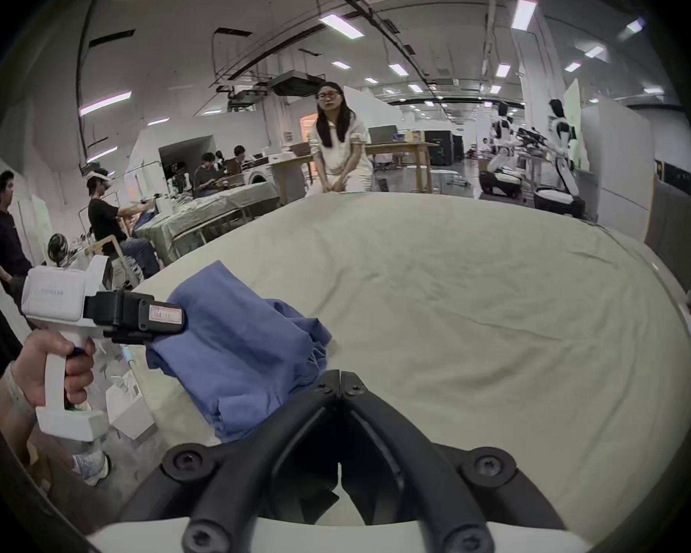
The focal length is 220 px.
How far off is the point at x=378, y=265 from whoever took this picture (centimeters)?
43.3
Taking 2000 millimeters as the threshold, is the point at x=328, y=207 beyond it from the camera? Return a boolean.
False
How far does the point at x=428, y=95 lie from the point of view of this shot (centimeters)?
532.2
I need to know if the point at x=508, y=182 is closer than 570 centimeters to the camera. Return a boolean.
True
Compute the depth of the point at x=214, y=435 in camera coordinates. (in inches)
6.5
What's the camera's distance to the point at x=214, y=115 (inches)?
187.5
